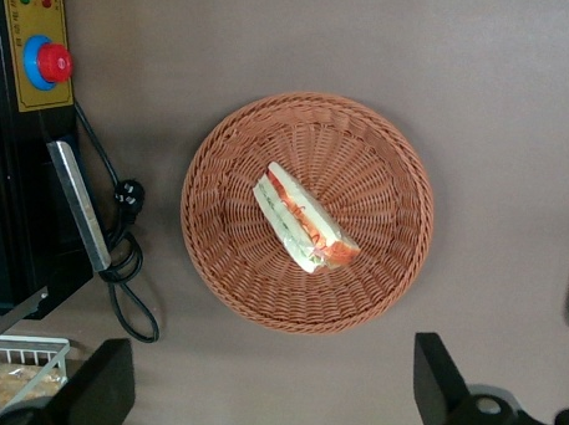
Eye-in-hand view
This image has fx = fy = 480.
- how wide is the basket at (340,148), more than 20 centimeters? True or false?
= True.
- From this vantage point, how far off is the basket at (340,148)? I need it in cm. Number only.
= 57.9
